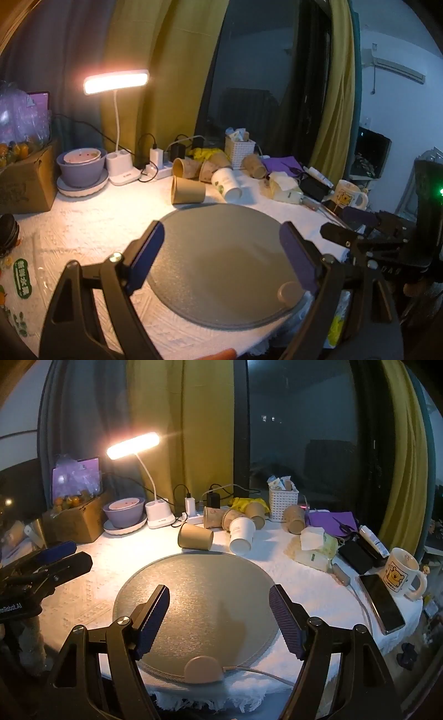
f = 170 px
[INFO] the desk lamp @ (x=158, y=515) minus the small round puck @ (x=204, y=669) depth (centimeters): 40
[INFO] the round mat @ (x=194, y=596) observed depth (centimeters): 29
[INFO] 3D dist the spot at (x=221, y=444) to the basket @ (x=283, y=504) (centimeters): 30
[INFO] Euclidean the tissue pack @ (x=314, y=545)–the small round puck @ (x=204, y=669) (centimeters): 31
